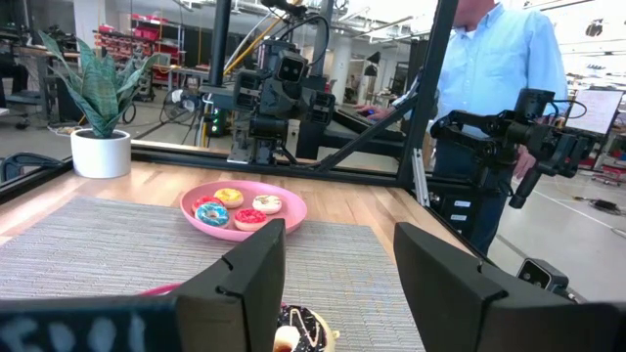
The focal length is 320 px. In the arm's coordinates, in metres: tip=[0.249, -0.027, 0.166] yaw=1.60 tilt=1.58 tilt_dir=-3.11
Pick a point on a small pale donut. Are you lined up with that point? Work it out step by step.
Small pale donut: at (211, 213)
Where the gripper would land if lowered vertically: below the image
Offset right in the image: about -0.141 m
Offset up in the image: about 0.334 m
Image right, in the arm's axes = (cos(yaw), sin(yaw)) = (cos(1.60), sin(1.60)) = (-0.029, 1.000)
Image up, in the arm's axes = (-sin(yaw), cos(yaw)) = (-1.000, -0.029)
Move = offset right * image right + offset up * image up = -0.141 * (-0.029, 1.000) + 0.334 * (-1.000, -0.029) = (-0.330, -0.151) m
Goal = tip + move = (0.249, -0.027) + (-0.330, -0.151) = (-0.081, -0.178) m
Length of the move = sqrt((-0.330)^2 + (-0.151)^2) = 0.363 m
Lined up (within 0.02 m)? 0.363 >= 0.02, so no
